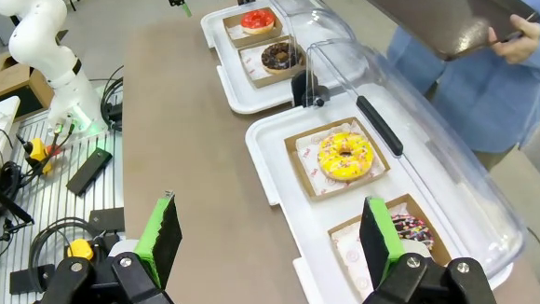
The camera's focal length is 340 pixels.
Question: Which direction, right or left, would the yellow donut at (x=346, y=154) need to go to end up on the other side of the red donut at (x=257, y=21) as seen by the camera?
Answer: Left

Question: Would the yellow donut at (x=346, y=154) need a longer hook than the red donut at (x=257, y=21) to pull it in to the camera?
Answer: No

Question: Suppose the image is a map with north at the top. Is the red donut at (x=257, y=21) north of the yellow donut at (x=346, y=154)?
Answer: Yes

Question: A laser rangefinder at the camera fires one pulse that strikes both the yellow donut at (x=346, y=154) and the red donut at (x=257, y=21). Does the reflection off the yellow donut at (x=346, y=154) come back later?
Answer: No

